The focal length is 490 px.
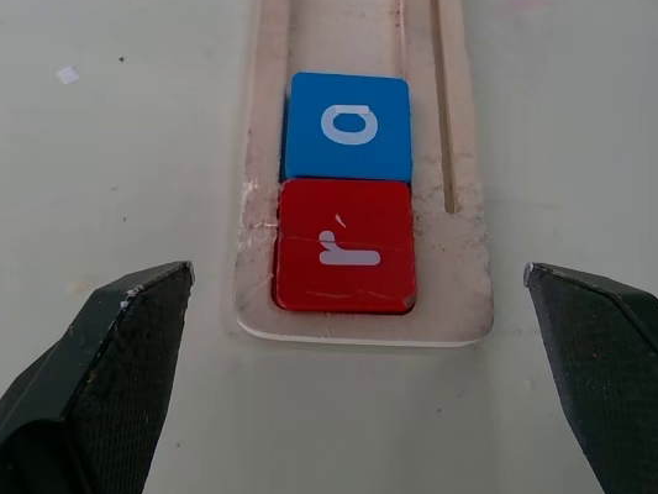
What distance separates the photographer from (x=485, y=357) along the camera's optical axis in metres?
0.11

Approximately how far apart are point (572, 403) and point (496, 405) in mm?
23

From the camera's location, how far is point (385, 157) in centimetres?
12.0

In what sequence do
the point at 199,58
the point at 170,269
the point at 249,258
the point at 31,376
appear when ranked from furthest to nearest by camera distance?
the point at 199,58, the point at 249,258, the point at 170,269, the point at 31,376

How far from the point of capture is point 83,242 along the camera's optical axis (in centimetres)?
11.4

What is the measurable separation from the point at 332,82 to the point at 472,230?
0.05m

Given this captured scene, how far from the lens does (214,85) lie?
132 millimetres

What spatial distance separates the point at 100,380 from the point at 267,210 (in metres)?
0.06

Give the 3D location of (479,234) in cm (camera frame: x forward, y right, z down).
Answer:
(11.8, 3.6, -0.3)

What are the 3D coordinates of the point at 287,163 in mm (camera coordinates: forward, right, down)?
(120, -10, -21)

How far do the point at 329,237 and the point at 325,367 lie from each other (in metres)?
0.03

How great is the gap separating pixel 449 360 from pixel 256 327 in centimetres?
4.4

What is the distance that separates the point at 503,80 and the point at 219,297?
98 millimetres

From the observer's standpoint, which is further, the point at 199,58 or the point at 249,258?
the point at 199,58

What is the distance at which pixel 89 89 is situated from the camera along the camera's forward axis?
130mm

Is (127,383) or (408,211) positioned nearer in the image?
(127,383)

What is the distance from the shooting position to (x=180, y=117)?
5.04 inches

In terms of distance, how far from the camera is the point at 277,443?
100 millimetres

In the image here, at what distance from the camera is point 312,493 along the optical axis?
0.317 ft

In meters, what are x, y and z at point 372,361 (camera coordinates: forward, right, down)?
(0.108, 0.009, 0.025)

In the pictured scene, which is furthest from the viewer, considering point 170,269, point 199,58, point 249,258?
point 199,58

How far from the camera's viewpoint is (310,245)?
0.11 metres

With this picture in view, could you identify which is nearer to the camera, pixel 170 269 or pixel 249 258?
pixel 170 269
